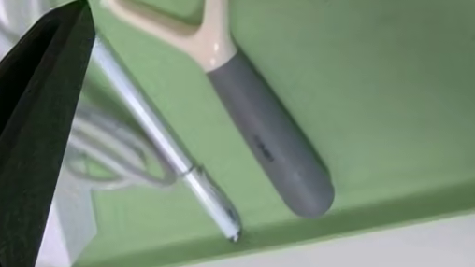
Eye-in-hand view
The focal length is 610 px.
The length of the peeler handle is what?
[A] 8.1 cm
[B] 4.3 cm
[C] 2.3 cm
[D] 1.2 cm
[A]
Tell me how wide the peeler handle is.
2.2 cm
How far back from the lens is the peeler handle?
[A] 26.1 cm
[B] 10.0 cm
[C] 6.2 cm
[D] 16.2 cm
[A]
